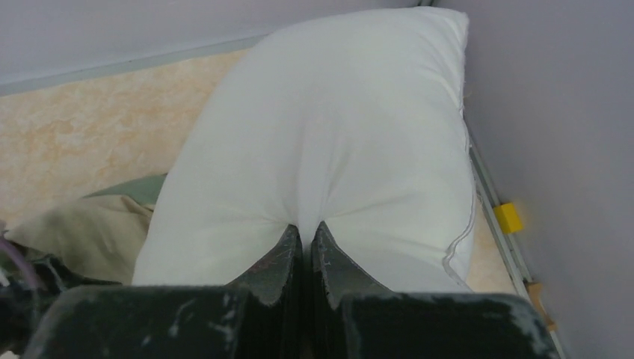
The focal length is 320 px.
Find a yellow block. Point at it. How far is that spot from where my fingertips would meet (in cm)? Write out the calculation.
Where the fingertips would meet: at (308, 226), depth ≈ 14.9 cm
Yellow block: at (508, 217), depth ≈ 56.8 cm
Forward = object depth - fingertip depth = 56.8 - 14.9 = 41.9 cm
Right of the fingertips ≈ 34.3 cm
Down from the fingertips ≈ 4.3 cm
Distance = √(forward² + right² + down²) = √(41.9² + 34.3² + 4.3²) = 54.3 cm
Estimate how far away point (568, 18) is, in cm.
40.2
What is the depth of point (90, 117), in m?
0.539
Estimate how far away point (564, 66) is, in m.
0.424
